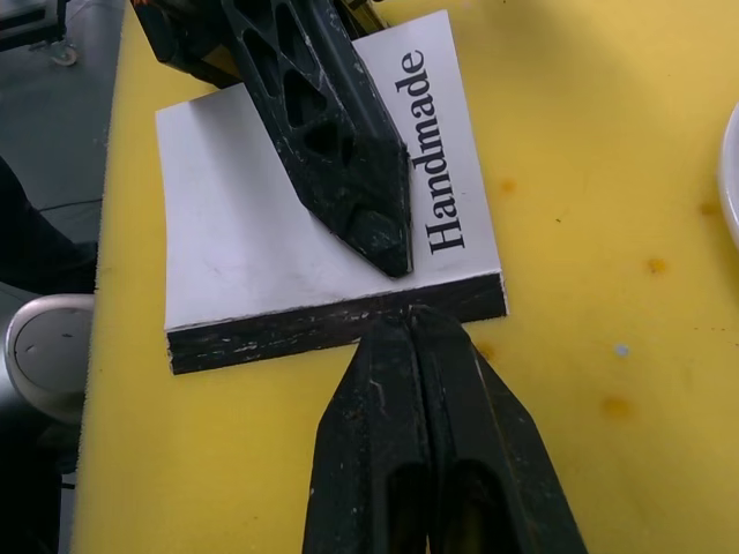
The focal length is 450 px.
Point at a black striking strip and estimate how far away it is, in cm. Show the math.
Location: (312, 328)
Endpoints: (170, 353), (503, 294)
Size in pixels = √((503 - 170)² + (353 - 294)²) = 338 px
Actual size ≈ 8.3 cm
Depth = focal length × actual size / size in pixels = 450 × 8.3 / 338 = 11.1 cm
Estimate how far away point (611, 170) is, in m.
0.121
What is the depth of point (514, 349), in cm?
10.2
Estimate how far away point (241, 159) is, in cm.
12.3
